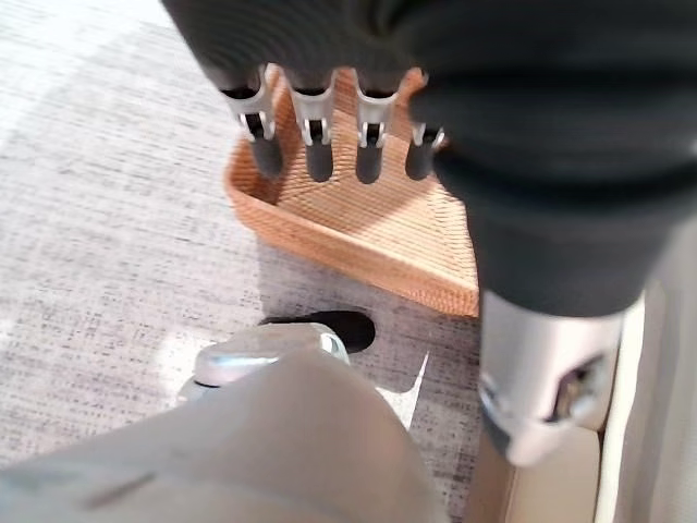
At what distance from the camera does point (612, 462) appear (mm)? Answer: Maybe 342 mm.
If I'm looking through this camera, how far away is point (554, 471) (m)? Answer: About 0.354 m.
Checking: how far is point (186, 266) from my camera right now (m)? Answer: 0.571 m from the camera.
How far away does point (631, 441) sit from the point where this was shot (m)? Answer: Looks like 0.342 m.
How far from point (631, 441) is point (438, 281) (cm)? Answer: ~25.3 cm
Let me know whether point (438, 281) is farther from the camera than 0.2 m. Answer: yes
